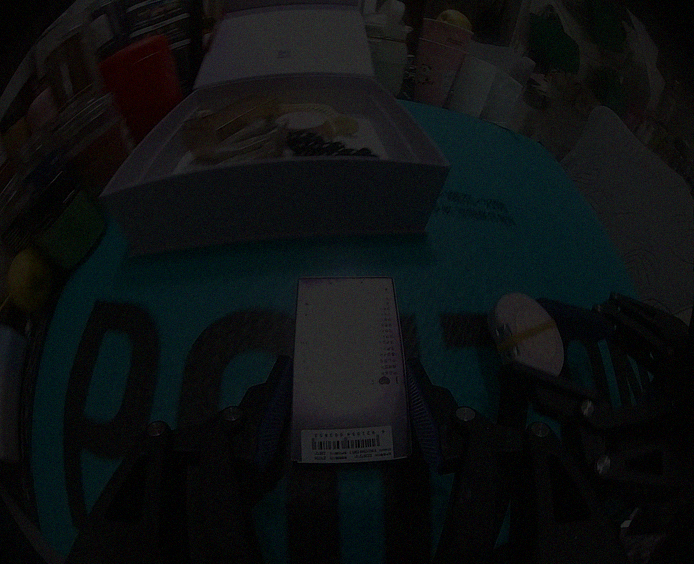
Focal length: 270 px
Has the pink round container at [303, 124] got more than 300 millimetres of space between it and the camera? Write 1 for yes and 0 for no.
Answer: 0
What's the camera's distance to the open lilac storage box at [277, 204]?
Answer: About 145 millimetres.
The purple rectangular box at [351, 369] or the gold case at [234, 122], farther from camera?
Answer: The gold case.
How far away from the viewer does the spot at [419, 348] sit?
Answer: About 138 millimetres.
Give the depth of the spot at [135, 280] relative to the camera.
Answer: About 141 millimetres.
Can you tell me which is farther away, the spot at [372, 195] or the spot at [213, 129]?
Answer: The spot at [213, 129].
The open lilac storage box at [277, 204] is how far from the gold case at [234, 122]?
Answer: About 129 millimetres.
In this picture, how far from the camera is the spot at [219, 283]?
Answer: About 147 millimetres.
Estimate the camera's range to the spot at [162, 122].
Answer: About 161 millimetres.
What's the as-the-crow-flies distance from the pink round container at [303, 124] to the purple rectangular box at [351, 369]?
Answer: About 226 millimetres.
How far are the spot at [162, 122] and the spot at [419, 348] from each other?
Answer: About 279 millimetres.
